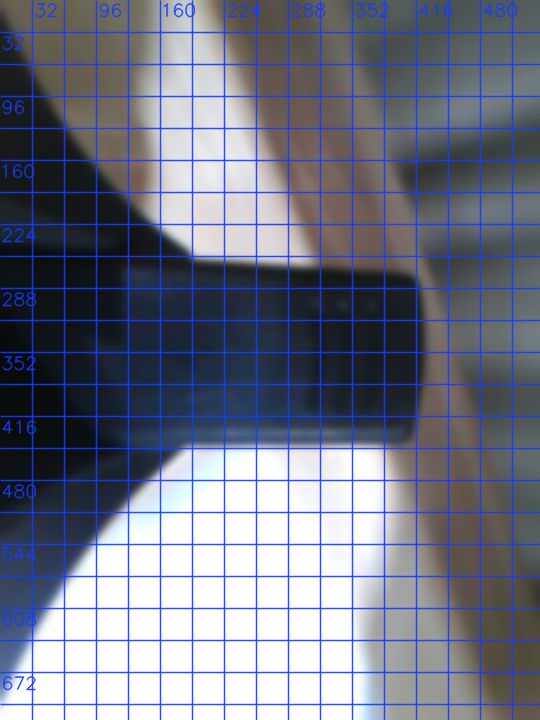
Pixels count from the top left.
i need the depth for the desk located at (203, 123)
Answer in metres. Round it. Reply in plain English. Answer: Somewhere near 0.28 metres.
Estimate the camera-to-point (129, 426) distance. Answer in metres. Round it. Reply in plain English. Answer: It's 0.09 metres away.
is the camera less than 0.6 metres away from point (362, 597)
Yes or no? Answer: Yes
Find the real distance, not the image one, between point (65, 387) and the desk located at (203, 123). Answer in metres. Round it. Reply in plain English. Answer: Somewhere around 0.22 metres.
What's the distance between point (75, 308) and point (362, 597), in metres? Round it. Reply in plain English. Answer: Approximately 0.31 metres.
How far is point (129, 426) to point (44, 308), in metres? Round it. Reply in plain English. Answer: Best guess: 0.02 metres.
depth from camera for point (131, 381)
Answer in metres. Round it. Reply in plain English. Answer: It's roughly 0.09 metres from the lens.
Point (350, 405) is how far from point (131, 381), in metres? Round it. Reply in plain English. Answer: Estimated: 0.04 metres.
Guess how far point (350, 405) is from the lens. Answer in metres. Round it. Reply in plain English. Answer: It's 0.10 metres away.
